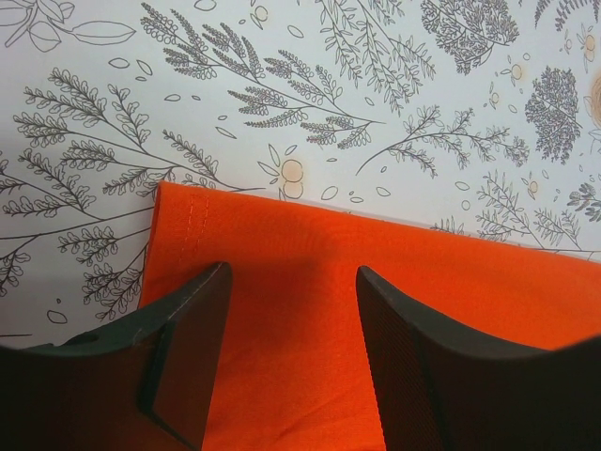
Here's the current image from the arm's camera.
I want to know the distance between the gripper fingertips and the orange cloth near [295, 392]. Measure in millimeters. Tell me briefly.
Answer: Approximately 61 mm.
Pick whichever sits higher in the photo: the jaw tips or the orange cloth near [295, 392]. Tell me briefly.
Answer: The jaw tips are higher in the photo.
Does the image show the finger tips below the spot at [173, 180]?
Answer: Yes.
